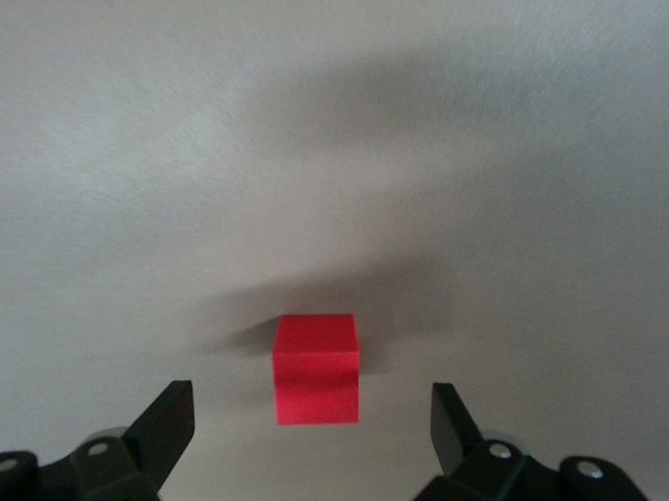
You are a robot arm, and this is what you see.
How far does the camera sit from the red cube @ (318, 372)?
approximately 15.7cm
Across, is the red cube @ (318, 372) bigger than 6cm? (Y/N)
N
